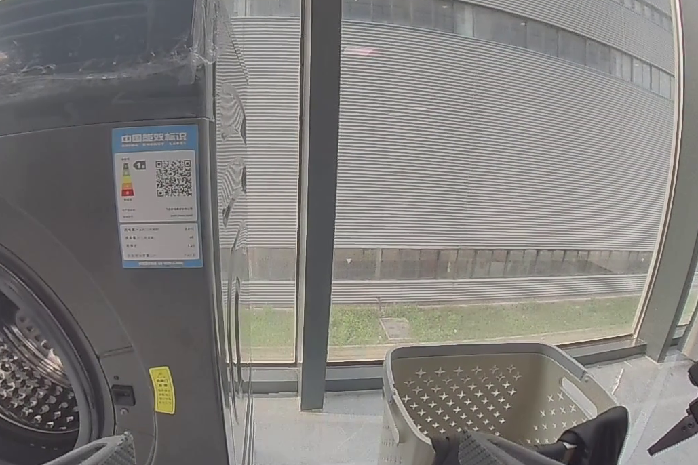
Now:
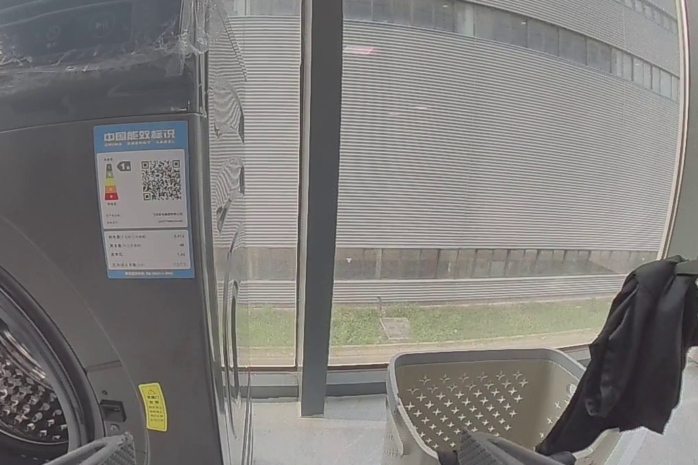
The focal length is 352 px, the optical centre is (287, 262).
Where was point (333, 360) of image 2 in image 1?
[332, 357]
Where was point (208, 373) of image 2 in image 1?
[214, 361]
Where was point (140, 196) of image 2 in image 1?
[154, 192]
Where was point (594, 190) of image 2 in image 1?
[591, 190]
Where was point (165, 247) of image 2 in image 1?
[176, 239]
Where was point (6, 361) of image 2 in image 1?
[13, 356]
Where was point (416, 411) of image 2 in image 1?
[413, 404]
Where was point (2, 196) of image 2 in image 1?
[23, 192]
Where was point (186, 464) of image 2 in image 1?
[192, 447]
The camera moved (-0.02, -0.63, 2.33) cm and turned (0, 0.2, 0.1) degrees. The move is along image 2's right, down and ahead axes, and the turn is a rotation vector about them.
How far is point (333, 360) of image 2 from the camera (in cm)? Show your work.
Same point in image 1: (332, 357)
Lens distortion: small
Corrected for the turn = (332, 357) rotated by (0, -0.2, -0.1) degrees = (331, 357)
Disparity in y = 357 - 360 = -3 px, too small to triangulate
Depth by eye ≈ 107.0 cm
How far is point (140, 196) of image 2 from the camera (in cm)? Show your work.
Same point in image 1: (154, 192)
Lens distortion: too large to triangulate
Depth by eye ≈ 23.2 cm
